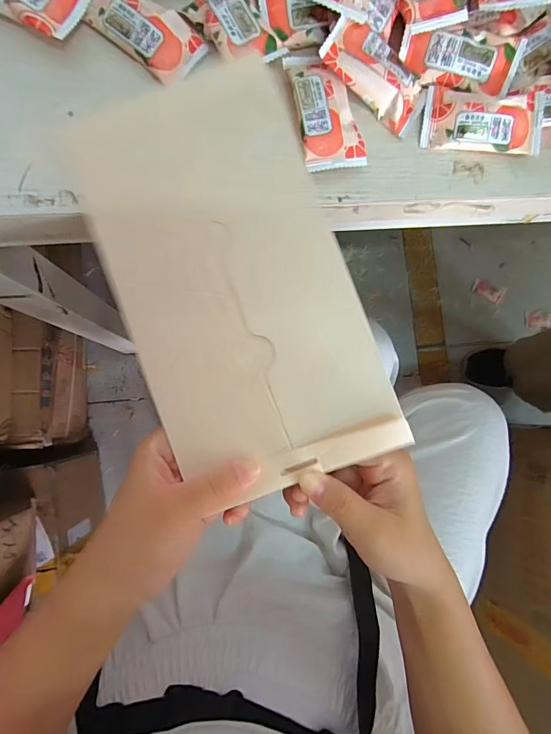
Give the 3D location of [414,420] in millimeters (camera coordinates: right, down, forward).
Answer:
(155, 59, 460)

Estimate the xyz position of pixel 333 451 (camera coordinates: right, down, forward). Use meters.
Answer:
(0.032, 0.047, 0.228)

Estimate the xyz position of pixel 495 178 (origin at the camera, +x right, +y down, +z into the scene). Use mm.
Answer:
(146, -125, 273)

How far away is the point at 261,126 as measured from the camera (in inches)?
9.10

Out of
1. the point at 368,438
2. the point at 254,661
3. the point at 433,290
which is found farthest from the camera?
the point at 433,290

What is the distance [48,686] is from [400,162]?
1.200 ft

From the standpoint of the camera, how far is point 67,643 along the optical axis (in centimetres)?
21.3

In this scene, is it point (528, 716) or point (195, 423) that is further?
point (528, 716)

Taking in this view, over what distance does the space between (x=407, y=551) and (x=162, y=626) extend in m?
0.241

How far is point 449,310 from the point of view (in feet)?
3.360

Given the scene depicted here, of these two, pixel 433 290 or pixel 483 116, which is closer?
pixel 483 116

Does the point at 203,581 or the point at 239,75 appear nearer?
the point at 239,75

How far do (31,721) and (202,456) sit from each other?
6.38 inches

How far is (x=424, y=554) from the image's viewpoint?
23.5 cm

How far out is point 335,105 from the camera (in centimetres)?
25.2

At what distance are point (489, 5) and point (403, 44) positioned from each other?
0.051 m

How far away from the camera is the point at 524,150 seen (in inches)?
10.58

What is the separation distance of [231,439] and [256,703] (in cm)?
22.1

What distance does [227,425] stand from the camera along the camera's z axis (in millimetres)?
230

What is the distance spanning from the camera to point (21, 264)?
1.290 feet

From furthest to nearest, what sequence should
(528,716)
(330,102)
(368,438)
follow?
(528,716), (330,102), (368,438)

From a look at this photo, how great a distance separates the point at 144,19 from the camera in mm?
242

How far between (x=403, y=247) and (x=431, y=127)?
80.1 centimetres
